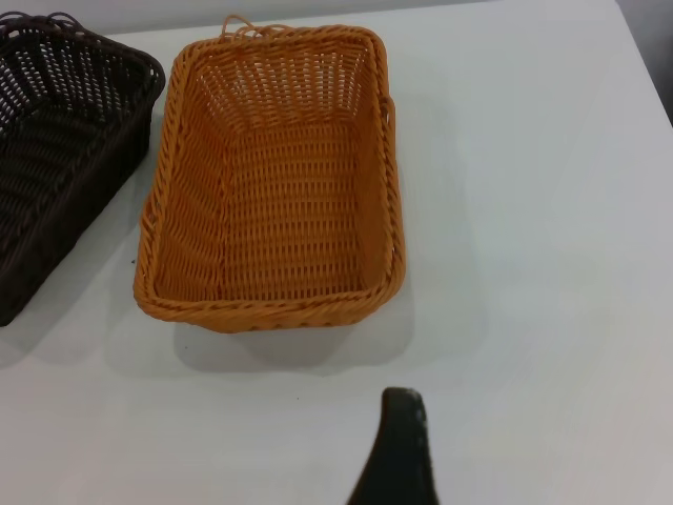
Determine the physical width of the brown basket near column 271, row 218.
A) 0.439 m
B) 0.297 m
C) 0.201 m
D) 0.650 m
C)

